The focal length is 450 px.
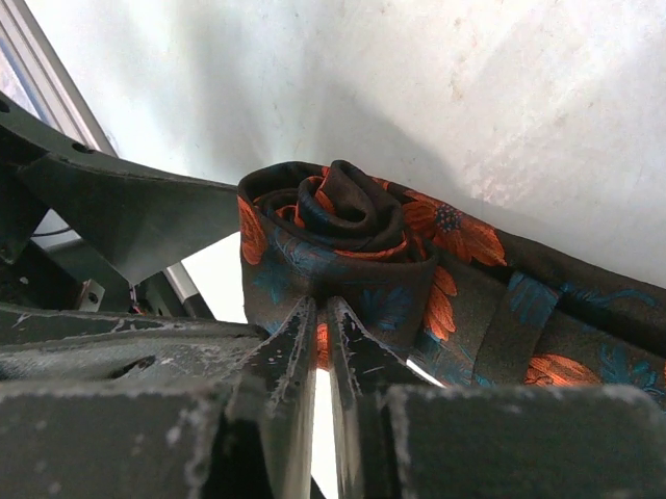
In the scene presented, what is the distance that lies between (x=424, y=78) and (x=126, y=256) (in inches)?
5.96

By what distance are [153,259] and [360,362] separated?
150 millimetres

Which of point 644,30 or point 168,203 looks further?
point 168,203

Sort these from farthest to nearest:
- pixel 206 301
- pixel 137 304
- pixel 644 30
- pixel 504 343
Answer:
1. pixel 137 304
2. pixel 206 301
3. pixel 504 343
4. pixel 644 30

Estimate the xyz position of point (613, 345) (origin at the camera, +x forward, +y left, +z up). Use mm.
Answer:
(109, -68, -23)

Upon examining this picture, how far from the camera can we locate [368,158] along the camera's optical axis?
16.1 centimetres

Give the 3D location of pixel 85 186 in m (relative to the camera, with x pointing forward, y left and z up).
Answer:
(0.182, 0.102, 0.026)

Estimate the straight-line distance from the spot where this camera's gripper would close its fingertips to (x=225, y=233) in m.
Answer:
0.077

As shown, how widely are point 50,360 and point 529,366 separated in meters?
0.127

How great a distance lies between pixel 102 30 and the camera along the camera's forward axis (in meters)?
0.274

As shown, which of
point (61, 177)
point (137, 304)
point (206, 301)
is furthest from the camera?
point (137, 304)

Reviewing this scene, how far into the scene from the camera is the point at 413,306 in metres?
0.137

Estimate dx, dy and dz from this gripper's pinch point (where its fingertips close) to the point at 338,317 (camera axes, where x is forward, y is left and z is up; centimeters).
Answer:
(-3.0, -0.6, 0.0)

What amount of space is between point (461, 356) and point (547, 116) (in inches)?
2.86

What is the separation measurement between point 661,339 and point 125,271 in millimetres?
205

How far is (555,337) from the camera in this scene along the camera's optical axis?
0.118m

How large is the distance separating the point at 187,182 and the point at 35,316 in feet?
0.288

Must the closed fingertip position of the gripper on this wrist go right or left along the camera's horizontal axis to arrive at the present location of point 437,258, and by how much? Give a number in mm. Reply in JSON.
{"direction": "right", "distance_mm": 36}

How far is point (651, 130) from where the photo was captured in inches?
4.08

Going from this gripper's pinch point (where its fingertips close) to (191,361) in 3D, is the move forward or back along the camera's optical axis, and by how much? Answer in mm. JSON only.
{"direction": "back", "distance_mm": 21}

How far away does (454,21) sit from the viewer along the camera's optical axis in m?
0.127

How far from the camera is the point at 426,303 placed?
0.143 metres

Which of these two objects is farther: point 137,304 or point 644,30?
point 137,304

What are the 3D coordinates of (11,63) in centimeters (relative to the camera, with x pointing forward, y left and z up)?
(41.2, 30.4, 17.6)

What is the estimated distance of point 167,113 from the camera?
24.8cm

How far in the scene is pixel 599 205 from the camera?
0.116m
